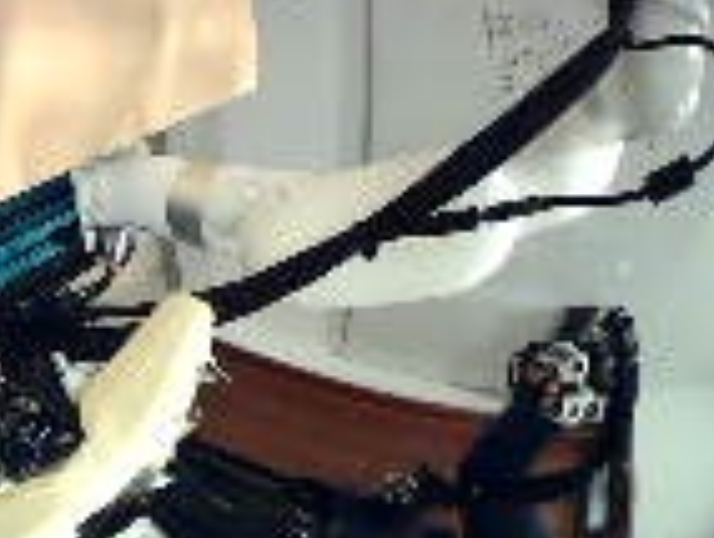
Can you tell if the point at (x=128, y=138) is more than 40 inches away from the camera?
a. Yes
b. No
b.
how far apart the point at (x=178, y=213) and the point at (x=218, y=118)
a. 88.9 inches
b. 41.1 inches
b.
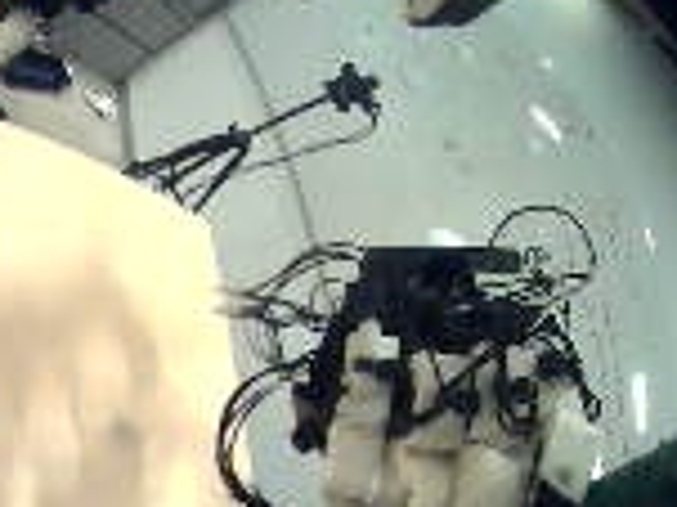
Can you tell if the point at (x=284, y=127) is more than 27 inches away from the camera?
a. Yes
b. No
a.
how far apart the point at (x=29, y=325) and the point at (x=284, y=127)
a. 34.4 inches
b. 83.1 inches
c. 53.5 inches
c.
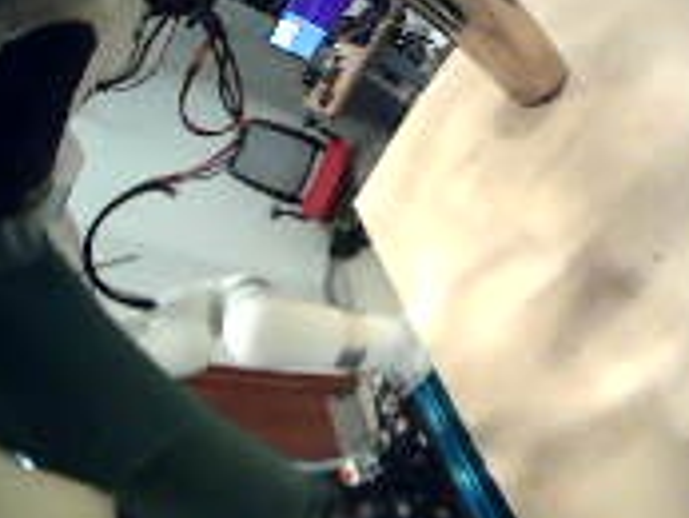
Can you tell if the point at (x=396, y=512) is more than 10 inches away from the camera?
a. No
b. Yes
b.
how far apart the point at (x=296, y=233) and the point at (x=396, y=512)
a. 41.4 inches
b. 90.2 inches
b.
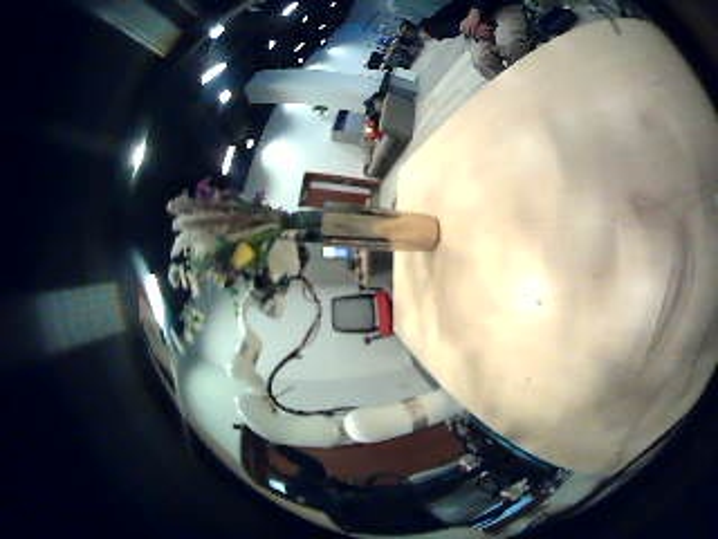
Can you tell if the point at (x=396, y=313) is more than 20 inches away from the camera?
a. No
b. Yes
b.
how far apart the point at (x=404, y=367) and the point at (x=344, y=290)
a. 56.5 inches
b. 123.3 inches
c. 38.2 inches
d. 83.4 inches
a.
